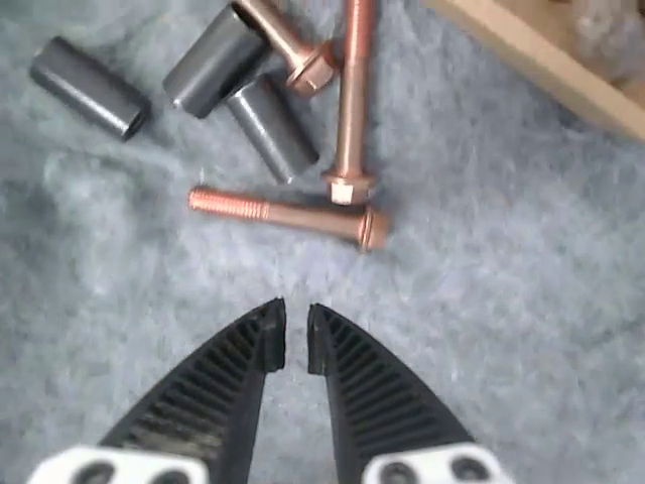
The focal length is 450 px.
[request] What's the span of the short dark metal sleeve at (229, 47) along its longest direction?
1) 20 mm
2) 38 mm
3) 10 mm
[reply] 2
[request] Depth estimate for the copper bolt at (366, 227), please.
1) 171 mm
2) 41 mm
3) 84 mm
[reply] 1
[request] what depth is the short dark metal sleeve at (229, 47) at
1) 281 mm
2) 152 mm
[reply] 2
